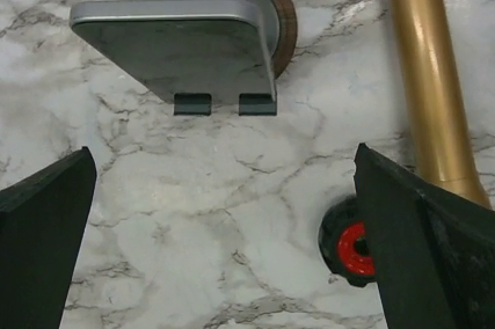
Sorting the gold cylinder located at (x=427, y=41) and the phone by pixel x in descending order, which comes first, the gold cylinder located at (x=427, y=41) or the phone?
the gold cylinder

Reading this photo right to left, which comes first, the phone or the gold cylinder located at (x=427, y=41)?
the gold cylinder

